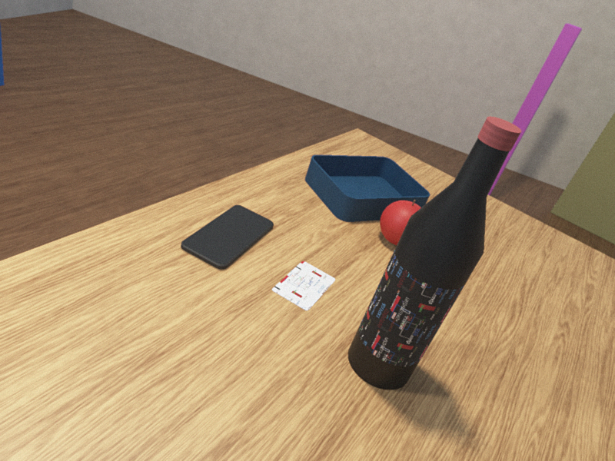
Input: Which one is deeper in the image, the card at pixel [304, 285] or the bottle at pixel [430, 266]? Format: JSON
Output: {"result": "card"}
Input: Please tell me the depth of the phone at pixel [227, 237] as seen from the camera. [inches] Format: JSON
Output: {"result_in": 26.6}
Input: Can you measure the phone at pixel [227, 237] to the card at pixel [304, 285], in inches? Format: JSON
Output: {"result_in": 5.0}
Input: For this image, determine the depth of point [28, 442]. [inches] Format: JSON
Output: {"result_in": 15.5}
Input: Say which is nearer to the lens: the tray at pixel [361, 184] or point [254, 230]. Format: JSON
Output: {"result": "point [254, 230]"}
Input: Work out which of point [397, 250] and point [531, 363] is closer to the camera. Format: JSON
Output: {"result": "point [397, 250]"}
